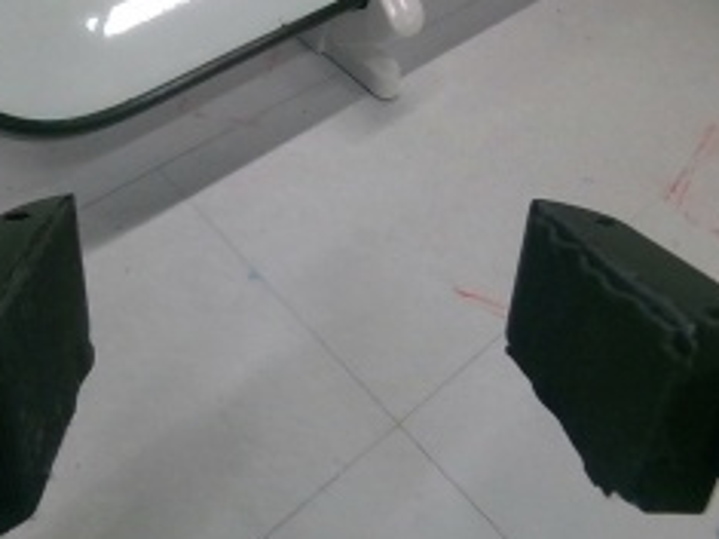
- distance camera the short red dash @ 481,301
- 17.5 centimeters.
- In terms of distance to the camera, which is greater: the surface at 338,191 or the surface at 224,320?
- The surface at 338,191.
- Please report the distance between the lens and the surface at 506,369.
- 16.5 centimeters.
